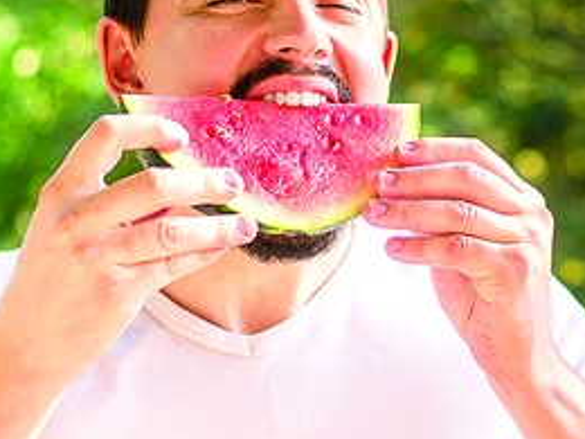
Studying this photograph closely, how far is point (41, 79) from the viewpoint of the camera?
629cm

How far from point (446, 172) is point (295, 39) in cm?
38

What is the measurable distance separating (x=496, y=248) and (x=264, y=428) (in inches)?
18.2

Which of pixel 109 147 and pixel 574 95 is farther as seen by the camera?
pixel 574 95

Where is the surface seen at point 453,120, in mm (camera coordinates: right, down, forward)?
(497, -306, 5296)

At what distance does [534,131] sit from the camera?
6.02 m

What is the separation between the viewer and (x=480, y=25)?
612 cm

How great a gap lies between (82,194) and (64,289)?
107 millimetres

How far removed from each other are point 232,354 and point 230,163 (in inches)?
10.2

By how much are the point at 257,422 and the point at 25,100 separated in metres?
4.69

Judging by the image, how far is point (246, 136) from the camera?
222cm

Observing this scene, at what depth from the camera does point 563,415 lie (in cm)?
207

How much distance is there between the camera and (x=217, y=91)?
225cm

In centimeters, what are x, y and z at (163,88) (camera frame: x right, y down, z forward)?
(-18, -18, 234)

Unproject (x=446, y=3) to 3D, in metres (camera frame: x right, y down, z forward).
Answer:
(0.54, -0.76, 6.03)

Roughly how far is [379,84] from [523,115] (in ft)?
12.3

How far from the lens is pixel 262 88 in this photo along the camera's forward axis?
2.21 m

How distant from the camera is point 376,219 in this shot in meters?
1.93

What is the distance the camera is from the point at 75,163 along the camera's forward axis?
1.81 metres
